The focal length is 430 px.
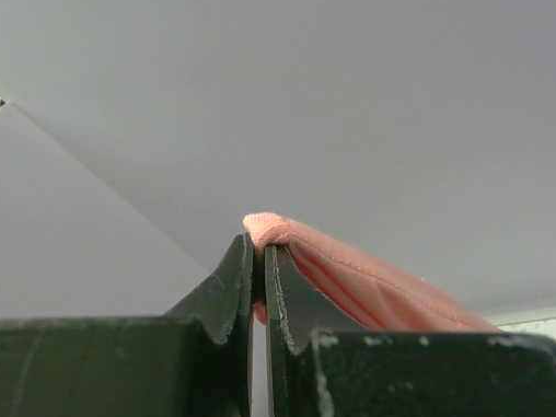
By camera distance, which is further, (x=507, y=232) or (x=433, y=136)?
(x=507, y=232)

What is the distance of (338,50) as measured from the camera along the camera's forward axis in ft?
1.83

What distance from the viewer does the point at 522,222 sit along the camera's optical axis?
640mm

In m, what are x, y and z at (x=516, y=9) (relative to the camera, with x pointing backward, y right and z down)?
(-0.452, 0.252, -0.211)

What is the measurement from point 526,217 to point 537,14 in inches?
11.65

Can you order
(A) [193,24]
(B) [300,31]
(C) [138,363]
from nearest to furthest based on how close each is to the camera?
(C) [138,363], (B) [300,31], (A) [193,24]

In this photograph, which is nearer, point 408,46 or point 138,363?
point 138,363

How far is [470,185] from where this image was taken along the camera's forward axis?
24.70 inches

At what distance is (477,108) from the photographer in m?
0.54

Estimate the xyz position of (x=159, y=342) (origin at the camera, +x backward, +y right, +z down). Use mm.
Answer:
(-33, -9, 10)

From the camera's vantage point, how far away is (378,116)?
23.75 inches

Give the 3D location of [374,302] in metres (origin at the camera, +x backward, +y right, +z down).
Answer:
(-0.161, 0.036, 0.035)

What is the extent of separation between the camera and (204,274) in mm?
1087

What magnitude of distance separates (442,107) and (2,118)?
0.89 meters

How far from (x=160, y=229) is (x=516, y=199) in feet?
2.49

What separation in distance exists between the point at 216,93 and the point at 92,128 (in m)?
0.34

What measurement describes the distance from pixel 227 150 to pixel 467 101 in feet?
1.30

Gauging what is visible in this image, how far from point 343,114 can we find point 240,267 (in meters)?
0.54

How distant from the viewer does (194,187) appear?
87.5 cm

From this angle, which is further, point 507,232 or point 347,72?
point 507,232

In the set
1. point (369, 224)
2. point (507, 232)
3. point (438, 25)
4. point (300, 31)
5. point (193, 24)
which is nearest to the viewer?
point (438, 25)

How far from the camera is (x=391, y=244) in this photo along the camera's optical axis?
771 mm

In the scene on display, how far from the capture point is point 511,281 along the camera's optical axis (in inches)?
28.70
